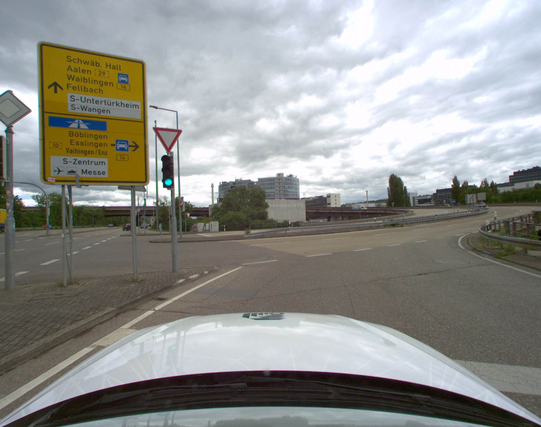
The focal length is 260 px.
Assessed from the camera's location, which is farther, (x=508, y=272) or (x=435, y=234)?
(x=435, y=234)

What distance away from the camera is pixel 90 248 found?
1536 cm

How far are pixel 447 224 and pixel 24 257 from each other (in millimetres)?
36793

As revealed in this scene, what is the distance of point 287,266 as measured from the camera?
864cm

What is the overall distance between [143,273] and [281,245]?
9601mm

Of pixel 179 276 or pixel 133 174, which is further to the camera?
pixel 179 276

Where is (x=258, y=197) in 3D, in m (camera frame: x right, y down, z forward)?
(-3.87, -4.78, 78.91)

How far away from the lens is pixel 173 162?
7.12 metres

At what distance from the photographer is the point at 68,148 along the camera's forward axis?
5834 millimetres

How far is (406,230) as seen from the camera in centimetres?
2590

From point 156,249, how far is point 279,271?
972 centimetres

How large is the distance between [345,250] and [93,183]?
1052 cm

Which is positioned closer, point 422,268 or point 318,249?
point 422,268

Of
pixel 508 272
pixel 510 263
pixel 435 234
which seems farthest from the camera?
pixel 435 234

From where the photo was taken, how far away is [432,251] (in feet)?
38.6

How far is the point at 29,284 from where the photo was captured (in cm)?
583

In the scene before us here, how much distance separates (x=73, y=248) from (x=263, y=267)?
45.3ft

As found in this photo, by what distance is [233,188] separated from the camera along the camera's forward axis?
79559 millimetres

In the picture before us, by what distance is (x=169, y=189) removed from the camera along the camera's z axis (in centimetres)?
713

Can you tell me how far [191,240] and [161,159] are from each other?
1320 centimetres

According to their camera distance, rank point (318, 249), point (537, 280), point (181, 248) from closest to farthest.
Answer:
point (537, 280) < point (318, 249) < point (181, 248)

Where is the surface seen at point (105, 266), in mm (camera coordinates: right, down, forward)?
(-6066, 1914, 9091)

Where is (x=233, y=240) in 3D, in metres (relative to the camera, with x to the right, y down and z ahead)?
(-2.97, 2.10, 19.77)
